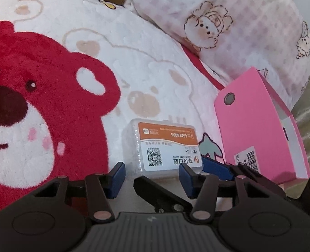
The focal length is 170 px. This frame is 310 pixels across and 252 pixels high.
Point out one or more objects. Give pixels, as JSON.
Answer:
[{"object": "clear plastic box", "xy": [162, 149]}]

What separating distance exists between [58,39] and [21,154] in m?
0.152

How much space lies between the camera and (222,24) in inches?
12.38

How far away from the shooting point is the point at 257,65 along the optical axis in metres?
0.365

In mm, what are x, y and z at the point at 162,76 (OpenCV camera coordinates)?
(12, -79, 260)

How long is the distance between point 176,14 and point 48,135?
32.6cm

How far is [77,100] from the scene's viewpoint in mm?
158

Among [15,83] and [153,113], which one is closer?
[15,83]

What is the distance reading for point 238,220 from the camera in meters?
0.053

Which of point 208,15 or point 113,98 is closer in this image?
point 113,98

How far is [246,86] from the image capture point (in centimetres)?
25.9

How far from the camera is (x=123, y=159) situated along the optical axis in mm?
163

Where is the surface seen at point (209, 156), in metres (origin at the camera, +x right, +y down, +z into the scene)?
(0.082, 0.046, 0.242)

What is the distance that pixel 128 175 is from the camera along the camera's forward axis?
15.5 cm

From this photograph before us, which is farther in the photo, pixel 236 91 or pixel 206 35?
pixel 206 35

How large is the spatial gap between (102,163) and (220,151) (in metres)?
0.194

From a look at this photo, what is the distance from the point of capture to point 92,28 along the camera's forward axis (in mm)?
212

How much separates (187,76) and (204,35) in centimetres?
12.9
